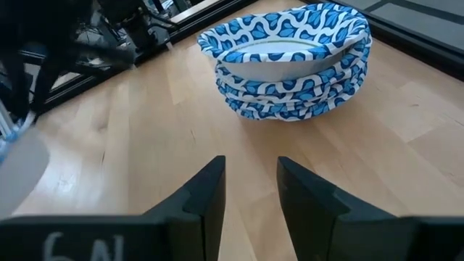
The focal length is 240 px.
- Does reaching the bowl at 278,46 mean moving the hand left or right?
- It's right for the bowl at 278,46.
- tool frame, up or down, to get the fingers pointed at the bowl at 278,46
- Shift up.
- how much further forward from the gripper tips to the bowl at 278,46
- Approximately 9.8 inches.
